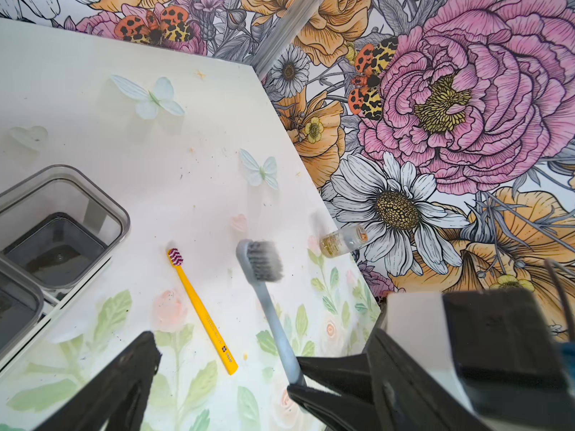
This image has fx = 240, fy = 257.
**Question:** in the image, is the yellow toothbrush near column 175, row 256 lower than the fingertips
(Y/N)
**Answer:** N

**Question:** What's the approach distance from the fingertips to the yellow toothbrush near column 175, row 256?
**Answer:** approximately 20.4cm

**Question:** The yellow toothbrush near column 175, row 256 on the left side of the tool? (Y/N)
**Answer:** Y

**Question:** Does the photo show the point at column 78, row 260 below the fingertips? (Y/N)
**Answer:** N

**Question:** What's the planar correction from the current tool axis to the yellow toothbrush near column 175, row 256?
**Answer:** 12.2cm to the left, 11.5cm down

